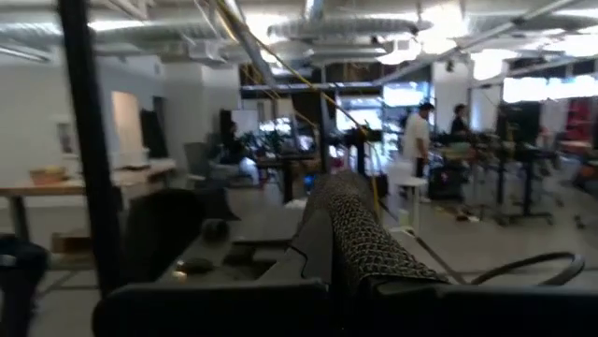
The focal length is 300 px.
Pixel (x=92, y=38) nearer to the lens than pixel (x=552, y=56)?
yes
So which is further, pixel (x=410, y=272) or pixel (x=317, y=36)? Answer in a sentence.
Of pixel (x=410, y=272) and pixel (x=317, y=36), the camera is farther from pixel (x=317, y=36).
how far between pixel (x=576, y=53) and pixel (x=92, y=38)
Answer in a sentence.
Pixel (x=576, y=53) and pixel (x=92, y=38) are 6.23 m apart.
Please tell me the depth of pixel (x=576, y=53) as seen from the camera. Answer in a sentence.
From the viewpoint of this photo, pixel (x=576, y=53) is 4.52 m away.
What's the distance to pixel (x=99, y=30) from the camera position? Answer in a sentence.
The estimated depth of pixel (x=99, y=30) from the camera is 4.16 m.
